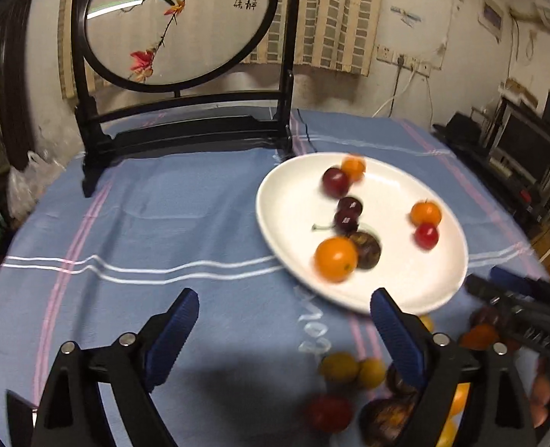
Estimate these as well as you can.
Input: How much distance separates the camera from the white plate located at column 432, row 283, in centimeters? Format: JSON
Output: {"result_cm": 20.2}
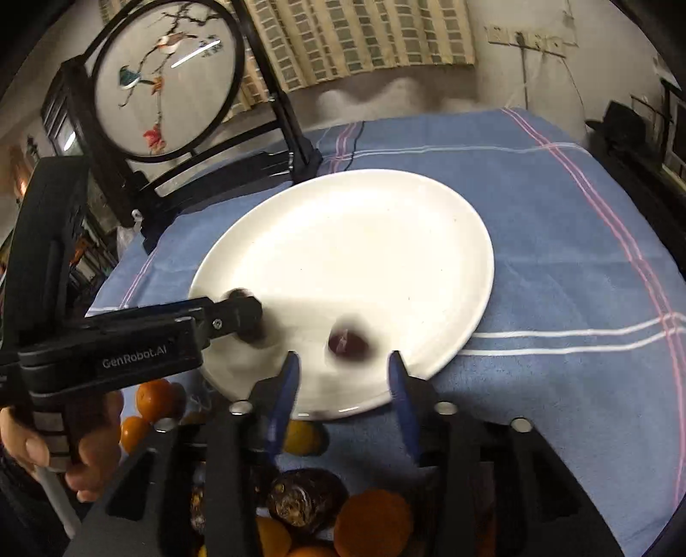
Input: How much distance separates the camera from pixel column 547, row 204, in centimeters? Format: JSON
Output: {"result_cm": 20.6}
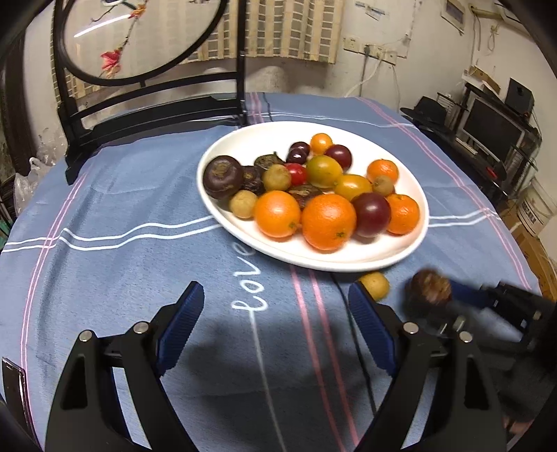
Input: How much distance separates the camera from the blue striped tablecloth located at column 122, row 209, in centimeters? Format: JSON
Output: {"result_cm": 20.4}
